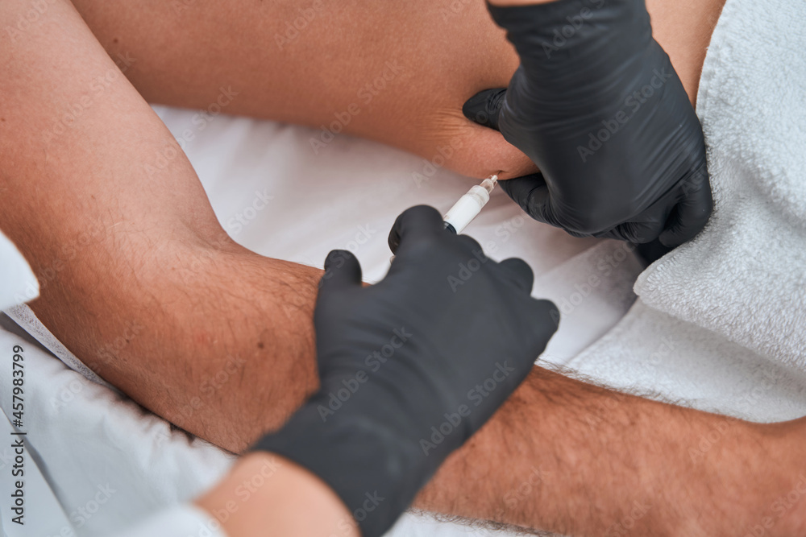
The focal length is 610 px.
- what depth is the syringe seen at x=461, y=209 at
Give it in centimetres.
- 30.1 centimetres
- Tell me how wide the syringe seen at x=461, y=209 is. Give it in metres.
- 0.012 metres
